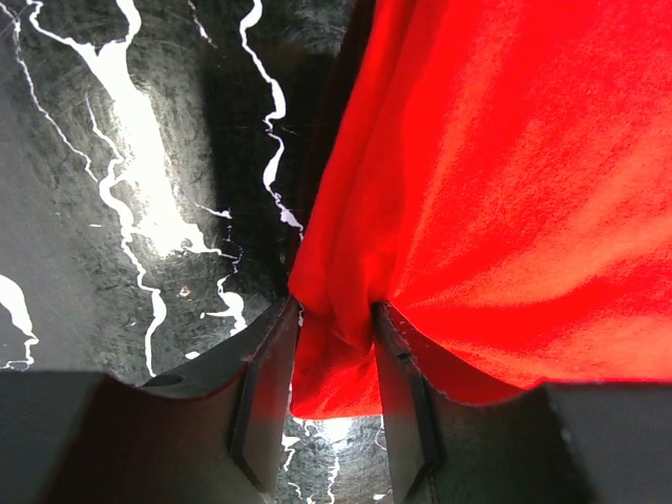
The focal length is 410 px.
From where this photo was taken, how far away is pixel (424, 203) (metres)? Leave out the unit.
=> 0.131
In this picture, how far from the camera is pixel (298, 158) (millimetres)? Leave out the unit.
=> 124
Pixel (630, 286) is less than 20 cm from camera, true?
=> Yes.
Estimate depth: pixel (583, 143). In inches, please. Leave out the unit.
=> 5.2
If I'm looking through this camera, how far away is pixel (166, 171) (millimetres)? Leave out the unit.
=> 118
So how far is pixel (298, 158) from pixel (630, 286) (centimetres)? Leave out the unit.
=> 14.0
